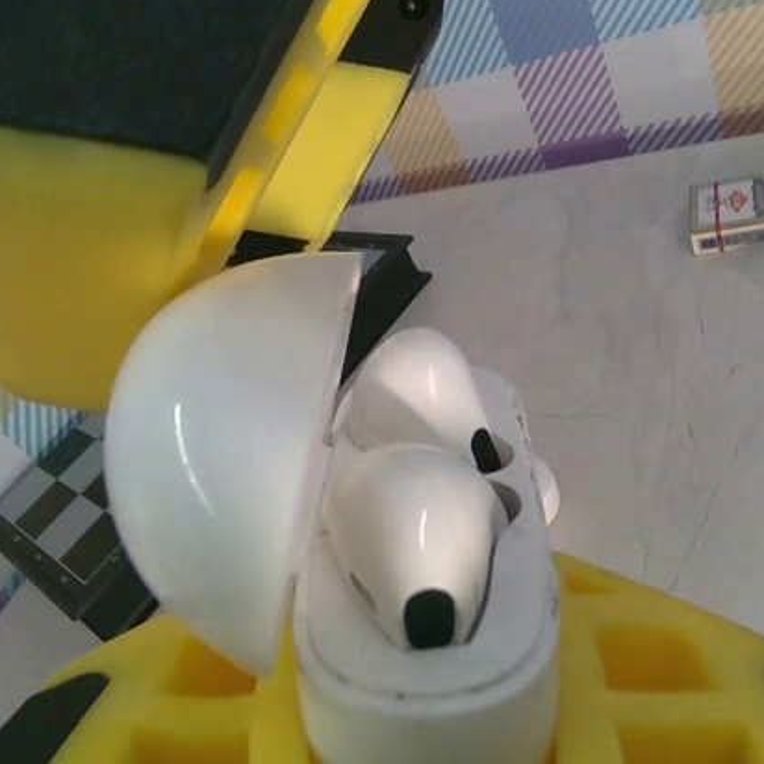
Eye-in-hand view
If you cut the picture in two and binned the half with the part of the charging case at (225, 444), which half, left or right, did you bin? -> Left.
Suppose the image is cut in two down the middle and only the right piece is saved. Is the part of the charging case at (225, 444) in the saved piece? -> No.
